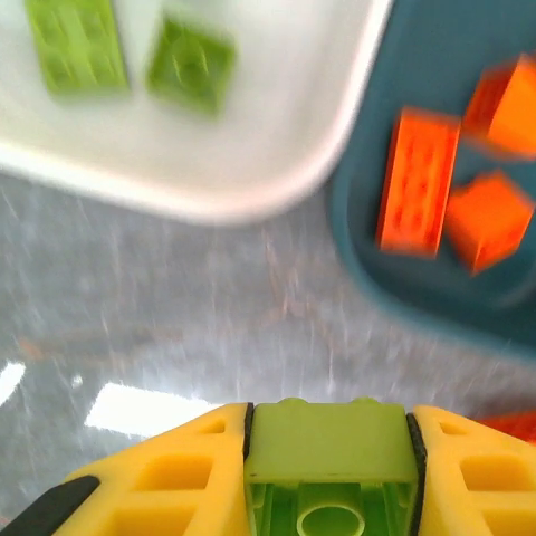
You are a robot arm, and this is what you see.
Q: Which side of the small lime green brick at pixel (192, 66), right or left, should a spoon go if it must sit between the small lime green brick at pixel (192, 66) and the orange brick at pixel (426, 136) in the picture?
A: Right.
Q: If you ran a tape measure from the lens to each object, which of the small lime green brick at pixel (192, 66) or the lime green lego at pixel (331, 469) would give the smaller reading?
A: The lime green lego.
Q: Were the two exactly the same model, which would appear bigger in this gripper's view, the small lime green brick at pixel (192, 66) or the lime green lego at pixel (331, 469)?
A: The lime green lego.
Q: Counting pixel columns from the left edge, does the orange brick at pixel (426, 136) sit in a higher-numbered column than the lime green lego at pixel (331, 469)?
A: Yes.
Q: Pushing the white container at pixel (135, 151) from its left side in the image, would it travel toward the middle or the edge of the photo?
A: The middle.
